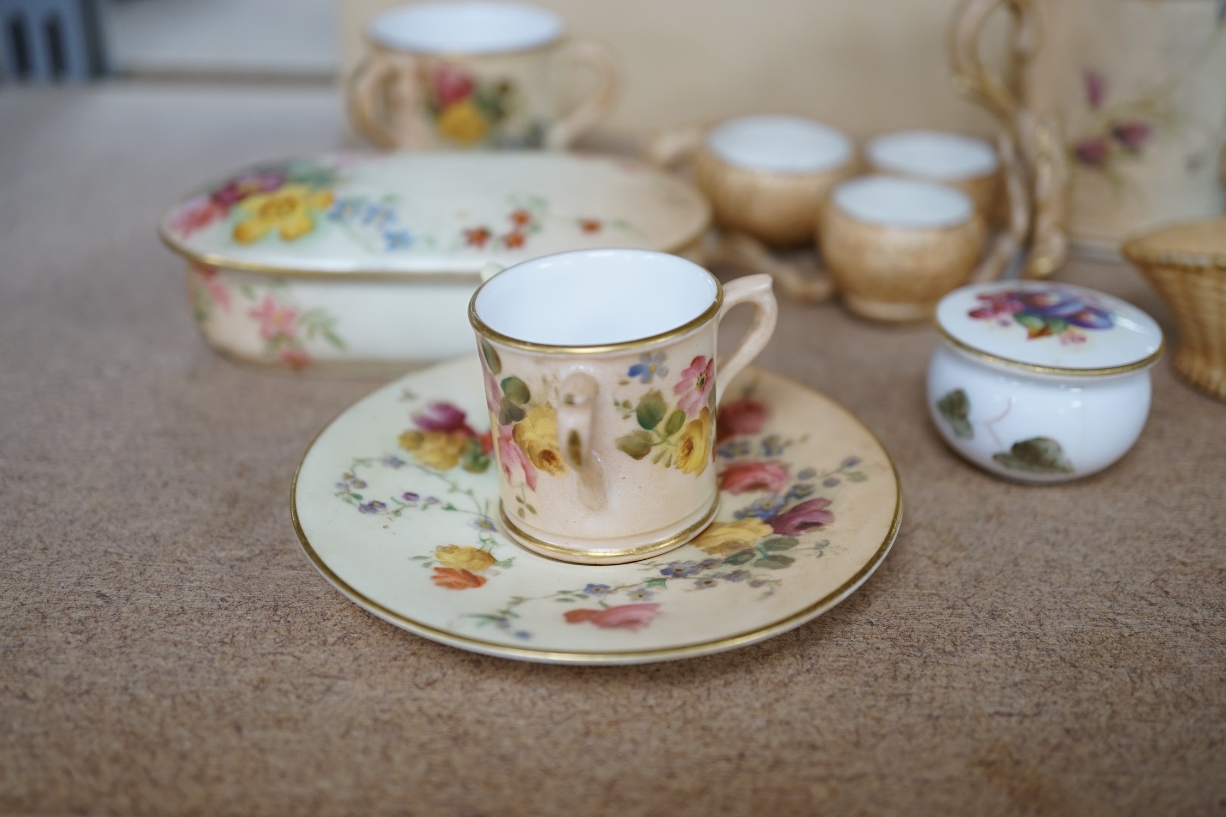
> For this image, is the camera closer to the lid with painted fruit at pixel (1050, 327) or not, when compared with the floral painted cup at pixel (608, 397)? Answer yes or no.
no
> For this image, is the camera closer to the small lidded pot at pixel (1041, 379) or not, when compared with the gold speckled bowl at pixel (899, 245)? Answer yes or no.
yes
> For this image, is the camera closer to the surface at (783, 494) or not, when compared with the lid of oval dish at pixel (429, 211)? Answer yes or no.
yes
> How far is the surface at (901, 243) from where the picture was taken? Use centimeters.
37.9 cm
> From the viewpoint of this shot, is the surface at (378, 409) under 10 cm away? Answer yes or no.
no
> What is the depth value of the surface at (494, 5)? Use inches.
18.4 in
